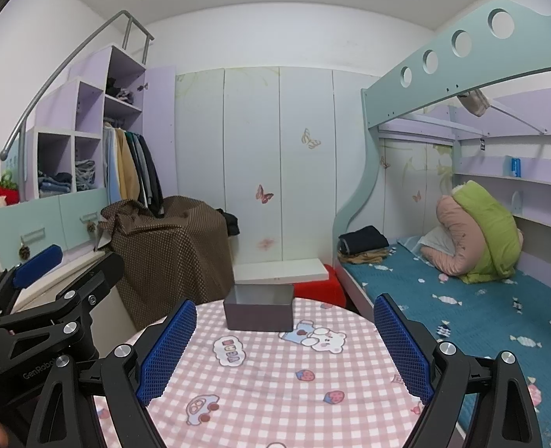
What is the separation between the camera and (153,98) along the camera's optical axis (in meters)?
1.460

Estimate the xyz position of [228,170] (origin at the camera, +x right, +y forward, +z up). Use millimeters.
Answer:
(-340, 1689, 384)

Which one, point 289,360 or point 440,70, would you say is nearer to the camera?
point 289,360

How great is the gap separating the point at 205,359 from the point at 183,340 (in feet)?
1.198

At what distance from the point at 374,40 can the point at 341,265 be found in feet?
6.476

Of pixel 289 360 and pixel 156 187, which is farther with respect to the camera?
pixel 156 187

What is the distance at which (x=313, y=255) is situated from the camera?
6.037 feet

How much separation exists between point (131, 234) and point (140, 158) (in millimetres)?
644

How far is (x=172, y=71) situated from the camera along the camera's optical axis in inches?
56.89

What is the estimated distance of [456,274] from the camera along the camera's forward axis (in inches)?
44.24

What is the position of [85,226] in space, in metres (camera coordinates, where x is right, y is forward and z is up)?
(-0.906, 0.889, 0.003)

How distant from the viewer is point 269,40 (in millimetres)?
1519

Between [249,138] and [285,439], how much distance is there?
1.700m

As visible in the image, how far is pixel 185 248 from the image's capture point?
95.8 centimetres

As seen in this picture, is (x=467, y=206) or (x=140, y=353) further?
(x=467, y=206)

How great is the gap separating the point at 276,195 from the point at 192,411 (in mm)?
1559

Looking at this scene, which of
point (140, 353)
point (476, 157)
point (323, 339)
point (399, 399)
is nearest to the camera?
point (140, 353)

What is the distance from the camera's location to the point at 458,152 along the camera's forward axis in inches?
65.22

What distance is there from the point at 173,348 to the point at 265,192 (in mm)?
1672

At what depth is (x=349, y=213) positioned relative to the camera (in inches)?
69.49

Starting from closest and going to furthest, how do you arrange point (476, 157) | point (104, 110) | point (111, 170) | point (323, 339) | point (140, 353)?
point (140, 353), point (323, 339), point (111, 170), point (104, 110), point (476, 157)

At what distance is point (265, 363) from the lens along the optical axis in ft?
1.236

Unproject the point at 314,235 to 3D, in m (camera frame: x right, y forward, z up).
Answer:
(0.295, 1.810, -0.085)
